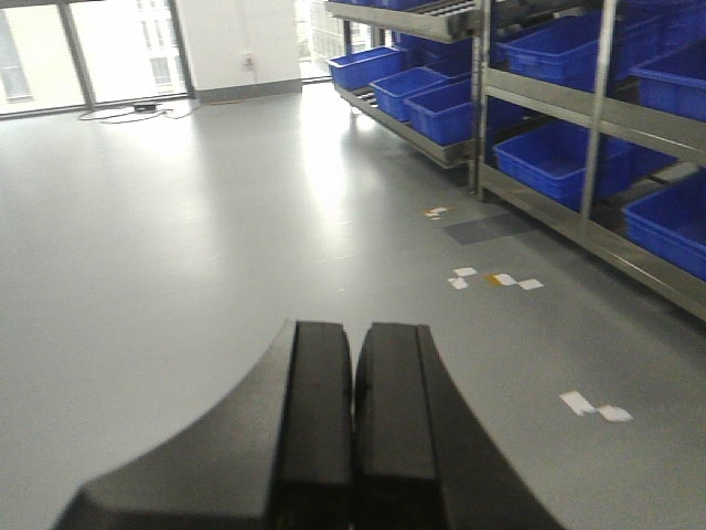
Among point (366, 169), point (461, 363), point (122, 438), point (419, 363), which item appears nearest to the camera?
point (419, 363)

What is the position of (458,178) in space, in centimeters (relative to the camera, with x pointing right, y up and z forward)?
(56.4, 29.8, 261.1)

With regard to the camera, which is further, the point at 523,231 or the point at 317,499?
the point at 523,231

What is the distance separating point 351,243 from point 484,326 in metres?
0.681

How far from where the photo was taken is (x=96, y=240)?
2.286m

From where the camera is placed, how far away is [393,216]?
7.589 feet

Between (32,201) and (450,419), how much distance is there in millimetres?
2977

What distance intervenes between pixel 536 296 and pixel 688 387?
482mm

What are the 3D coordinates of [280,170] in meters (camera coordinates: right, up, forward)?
(-0.314, 0.368, 2.860)

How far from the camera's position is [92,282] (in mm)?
1993

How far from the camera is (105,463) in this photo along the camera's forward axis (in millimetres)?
1287

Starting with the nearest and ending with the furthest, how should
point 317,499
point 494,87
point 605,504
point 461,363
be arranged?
point 317,499, point 605,504, point 461,363, point 494,87

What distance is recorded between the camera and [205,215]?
244.2 centimetres

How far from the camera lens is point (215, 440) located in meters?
0.080

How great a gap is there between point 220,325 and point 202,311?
105 mm

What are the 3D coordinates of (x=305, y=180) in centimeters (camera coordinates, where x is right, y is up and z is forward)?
(-17.8, 30.1, 272.5)

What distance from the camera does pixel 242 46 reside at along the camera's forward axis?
395.8 centimetres

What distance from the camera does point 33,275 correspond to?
2055 mm

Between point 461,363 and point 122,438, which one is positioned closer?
point 122,438

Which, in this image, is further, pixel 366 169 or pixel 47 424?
pixel 366 169

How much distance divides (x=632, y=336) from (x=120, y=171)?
8.303ft

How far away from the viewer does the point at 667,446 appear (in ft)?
3.960

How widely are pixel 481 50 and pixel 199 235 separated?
1.335 metres
